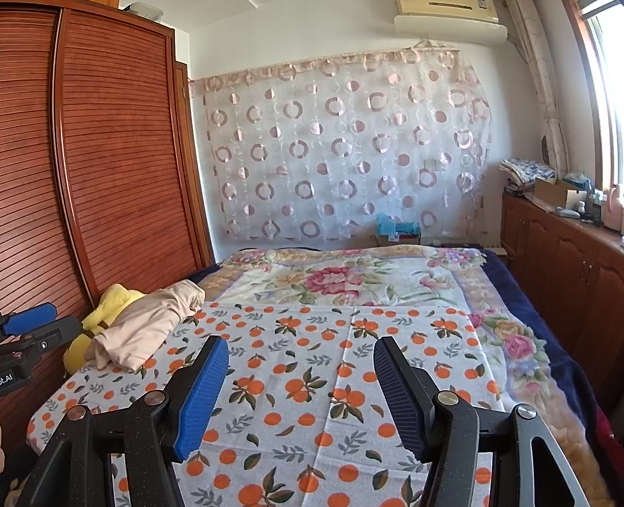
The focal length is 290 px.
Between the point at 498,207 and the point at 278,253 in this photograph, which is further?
the point at 498,207

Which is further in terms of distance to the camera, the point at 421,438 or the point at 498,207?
the point at 498,207

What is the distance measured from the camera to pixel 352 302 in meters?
0.978

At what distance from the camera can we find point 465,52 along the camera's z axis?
160.8 cm

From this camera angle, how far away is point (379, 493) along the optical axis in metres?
0.155

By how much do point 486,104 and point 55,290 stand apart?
266.9cm

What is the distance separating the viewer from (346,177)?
6.891 feet

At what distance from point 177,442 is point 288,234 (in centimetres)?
226.5

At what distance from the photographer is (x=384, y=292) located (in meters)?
1.036

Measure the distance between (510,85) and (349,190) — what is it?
1.647m

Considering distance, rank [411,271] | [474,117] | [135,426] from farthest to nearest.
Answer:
[474,117], [411,271], [135,426]

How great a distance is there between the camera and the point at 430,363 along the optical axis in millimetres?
298

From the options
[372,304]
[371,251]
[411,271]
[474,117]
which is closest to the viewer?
[372,304]

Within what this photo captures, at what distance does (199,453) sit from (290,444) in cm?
8.4

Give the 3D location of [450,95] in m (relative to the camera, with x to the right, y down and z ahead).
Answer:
(1.026, -1.176, 1.746)

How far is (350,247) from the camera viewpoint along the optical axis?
88.25 inches

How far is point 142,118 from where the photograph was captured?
0.993 meters

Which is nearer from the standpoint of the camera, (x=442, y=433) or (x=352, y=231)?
(x=442, y=433)

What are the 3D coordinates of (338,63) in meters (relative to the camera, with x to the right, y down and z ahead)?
(0.215, -1.428, 1.836)

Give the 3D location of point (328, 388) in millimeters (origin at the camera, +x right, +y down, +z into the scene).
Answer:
(18, 141, 282)

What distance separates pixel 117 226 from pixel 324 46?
1.937 m

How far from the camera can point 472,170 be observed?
6.124 ft

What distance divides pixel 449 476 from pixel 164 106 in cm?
150.2
